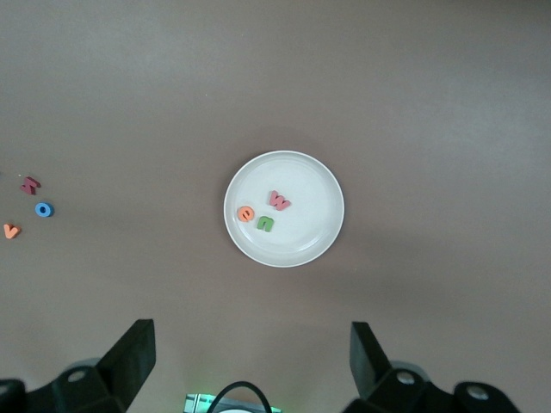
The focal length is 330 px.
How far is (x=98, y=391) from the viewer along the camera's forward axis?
101 millimetres

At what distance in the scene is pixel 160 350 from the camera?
2.081 ft

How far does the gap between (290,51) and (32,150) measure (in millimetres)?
449

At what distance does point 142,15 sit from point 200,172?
0.250 m

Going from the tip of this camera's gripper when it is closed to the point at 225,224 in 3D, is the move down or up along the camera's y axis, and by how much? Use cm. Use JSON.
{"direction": "up", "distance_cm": 3.3}

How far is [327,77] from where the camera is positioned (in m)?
0.523

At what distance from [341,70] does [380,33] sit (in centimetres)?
7.9

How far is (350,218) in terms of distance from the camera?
0.577m

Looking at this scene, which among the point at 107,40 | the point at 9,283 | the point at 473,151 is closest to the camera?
the point at 107,40

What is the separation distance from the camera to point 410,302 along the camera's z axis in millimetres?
614

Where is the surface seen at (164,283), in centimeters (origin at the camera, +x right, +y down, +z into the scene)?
(-20.6, 13.7, 60.2)

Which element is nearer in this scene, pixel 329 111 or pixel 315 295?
pixel 329 111

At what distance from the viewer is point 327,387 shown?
65.7 centimetres

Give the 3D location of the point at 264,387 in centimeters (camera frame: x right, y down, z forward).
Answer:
(-2.6, 35.7, 65.6)

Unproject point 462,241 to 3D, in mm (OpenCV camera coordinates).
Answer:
(329, 60, 588)

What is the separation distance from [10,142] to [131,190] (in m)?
0.205

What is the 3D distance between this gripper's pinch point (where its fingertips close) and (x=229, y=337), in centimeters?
50.8

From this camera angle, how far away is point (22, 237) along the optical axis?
0.578 metres

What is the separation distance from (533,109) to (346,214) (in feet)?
1.138

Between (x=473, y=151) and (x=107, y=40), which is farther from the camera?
(x=473, y=151)

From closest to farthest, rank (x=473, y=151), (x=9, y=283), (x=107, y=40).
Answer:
(x=107, y=40) < (x=473, y=151) < (x=9, y=283)

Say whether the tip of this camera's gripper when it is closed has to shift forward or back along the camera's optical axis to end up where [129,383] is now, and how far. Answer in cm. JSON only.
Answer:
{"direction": "back", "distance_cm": 4.0}

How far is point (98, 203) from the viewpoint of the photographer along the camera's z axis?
22.28 inches

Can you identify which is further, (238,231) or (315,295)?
(315,295)

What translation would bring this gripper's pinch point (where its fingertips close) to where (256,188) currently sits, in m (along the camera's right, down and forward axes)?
(-0.024, -0.091, 0.395)

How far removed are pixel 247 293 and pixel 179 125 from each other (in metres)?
0.317

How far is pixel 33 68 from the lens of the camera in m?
0.514
